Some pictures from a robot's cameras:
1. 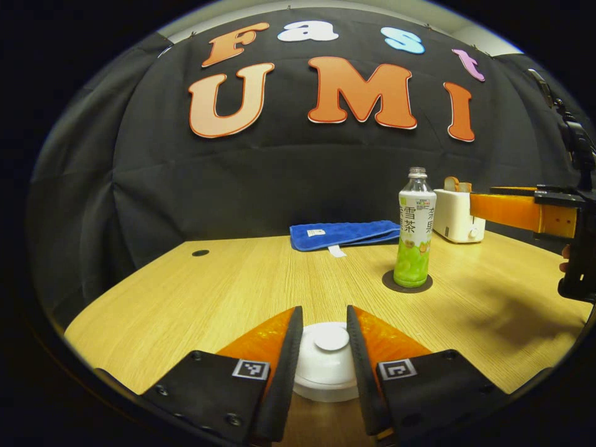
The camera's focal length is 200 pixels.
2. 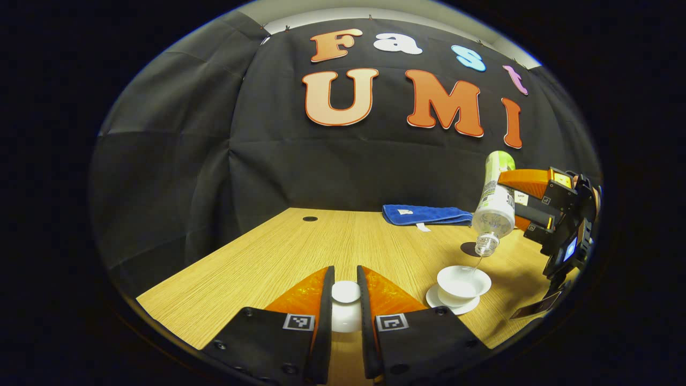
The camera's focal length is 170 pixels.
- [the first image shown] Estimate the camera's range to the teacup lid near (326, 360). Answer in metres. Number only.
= 0.090
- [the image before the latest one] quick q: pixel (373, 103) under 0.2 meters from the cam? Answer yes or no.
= no
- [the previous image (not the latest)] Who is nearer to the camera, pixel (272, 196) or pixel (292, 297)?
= pixel (292, 297)
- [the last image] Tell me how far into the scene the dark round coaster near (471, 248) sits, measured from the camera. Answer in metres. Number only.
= 0.358
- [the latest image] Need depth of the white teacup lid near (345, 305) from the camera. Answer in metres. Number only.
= 0.091
